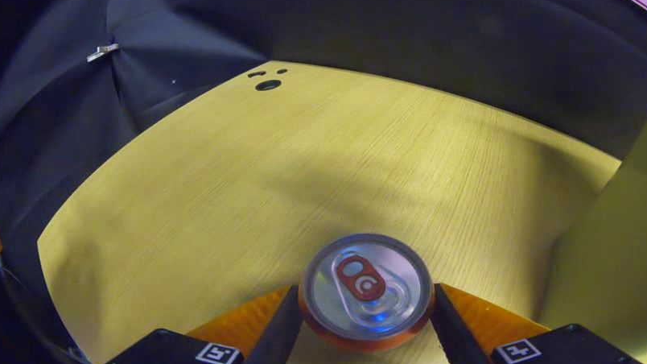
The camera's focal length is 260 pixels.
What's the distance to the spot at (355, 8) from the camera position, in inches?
13.3 in.

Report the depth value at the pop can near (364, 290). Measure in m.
0.093 m.

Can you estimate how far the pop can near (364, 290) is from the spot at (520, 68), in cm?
39.9 cm.

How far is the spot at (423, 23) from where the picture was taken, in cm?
30.2 cm.

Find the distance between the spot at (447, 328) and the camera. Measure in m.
0.095 m.

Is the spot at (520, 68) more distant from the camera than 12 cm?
Yep.

